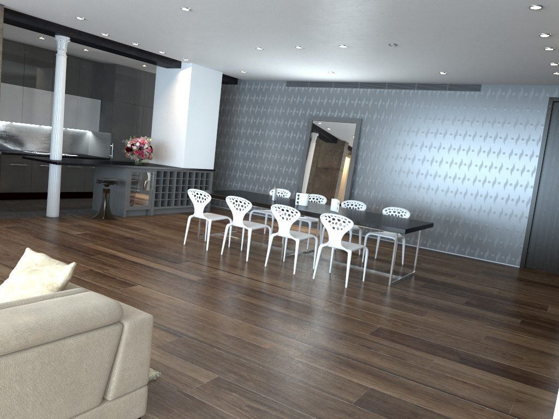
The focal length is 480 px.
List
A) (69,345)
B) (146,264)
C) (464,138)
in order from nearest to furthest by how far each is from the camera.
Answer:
(69,345)
(146,264)
(464,138)

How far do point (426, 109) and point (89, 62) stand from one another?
7177 millimetres

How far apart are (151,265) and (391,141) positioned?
546cm

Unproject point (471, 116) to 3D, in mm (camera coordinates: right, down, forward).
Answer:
(3344, -1617, 8412)

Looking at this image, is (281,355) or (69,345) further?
(281,355)

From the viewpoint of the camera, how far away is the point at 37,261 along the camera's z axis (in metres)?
2.69

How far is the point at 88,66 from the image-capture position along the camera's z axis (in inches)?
416

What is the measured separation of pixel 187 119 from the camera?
9.61 metres

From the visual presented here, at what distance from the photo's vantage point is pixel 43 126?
406 inches

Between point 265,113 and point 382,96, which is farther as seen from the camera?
point 265,113

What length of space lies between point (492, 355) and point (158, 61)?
7.65 meters

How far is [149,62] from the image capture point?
9.30 meters

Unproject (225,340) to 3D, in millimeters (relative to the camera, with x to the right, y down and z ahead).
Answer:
(-411, 1000, 3702)

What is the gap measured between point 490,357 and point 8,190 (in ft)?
28.6

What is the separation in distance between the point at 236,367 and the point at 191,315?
1.01 meters

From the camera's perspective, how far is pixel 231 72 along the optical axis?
33.3 feet

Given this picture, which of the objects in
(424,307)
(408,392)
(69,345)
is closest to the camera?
(69,345)

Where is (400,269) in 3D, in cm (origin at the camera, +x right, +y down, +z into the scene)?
(173, 85, 692)

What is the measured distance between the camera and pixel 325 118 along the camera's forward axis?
9914 millimetres

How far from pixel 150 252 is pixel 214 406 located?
3.77m

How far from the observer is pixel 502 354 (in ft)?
13.2

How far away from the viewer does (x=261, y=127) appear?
10837mm

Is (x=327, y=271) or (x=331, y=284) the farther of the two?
(x=327, y=271)
